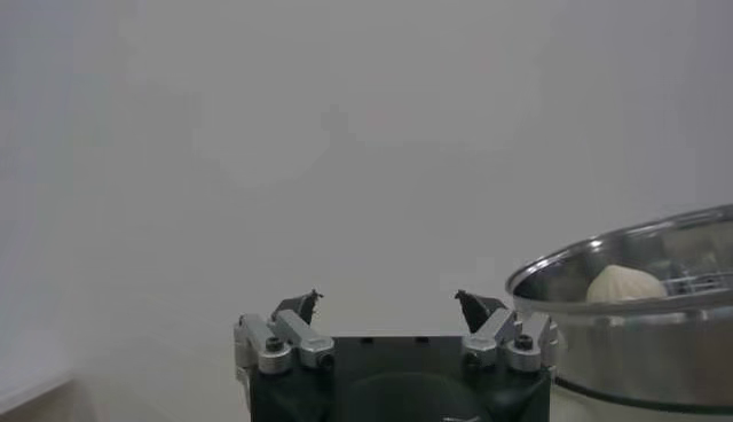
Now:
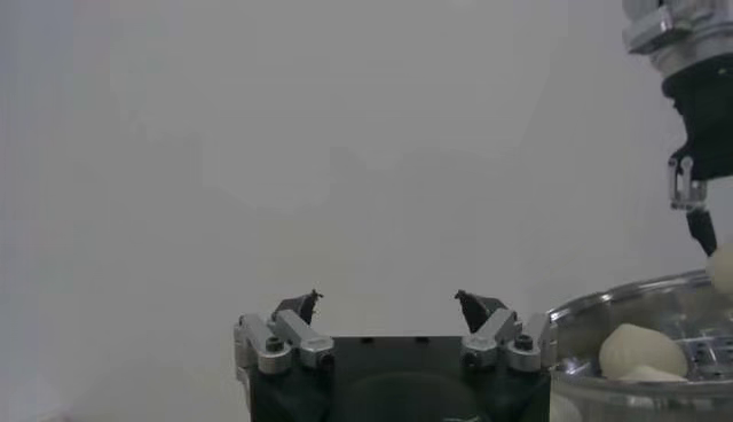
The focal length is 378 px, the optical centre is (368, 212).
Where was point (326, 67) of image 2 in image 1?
[315, 22]
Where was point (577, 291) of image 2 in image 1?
[567, 241]
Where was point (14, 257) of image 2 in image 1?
[9, 224]
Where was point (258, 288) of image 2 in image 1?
[254, 248]
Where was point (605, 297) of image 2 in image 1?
[594, 243]
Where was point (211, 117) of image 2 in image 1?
[199, 77]
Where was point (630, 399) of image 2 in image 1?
[611, 319]
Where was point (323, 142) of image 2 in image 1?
[314, 101]
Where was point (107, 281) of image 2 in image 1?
[104, 245]
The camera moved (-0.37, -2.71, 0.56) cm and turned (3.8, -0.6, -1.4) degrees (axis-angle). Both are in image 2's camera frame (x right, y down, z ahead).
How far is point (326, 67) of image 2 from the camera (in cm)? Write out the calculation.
Same point in image 1: (315, 22)
Lens distortion: small
Corrected for the turn = (315, 22) rotated by (-3.8, 0.6, 1.4) degrees = (325, 52)
Shift in y = 52 − 67 = -15 px
Pixels from centre = 52 − 212 = -160 px
Depth = (focal length × move down − pixels from centre × move ahead) ÷ shift = (378 × (-2.71) − (-160) × 0.56) ÷ (-15) = (-1024.38 − (-89.6)) ÷ (-15) = -934.78 ÷ (-15) = 62.3 cm
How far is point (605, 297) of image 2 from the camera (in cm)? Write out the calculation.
Same point in image 1: (594, 243)
Lens distortion: small
Corrected for the turn = (594, 243) rotated by (-3.8, 0.6, 1.4) degrees = (600, 274)
Shift in y = 274 − 297 = -23 px
Pixels from centre = 274 − 212 = 62 px
Depth = (focal length × move down − pixels from centre × move ahead) ÷ shift = (378 × (-2.71) − 62 × 0.56) ÷ (-23) = (-1024.38 − 34.72) ÷ (-23) = -1059.1 ÷ (-23) = 46.0 cm
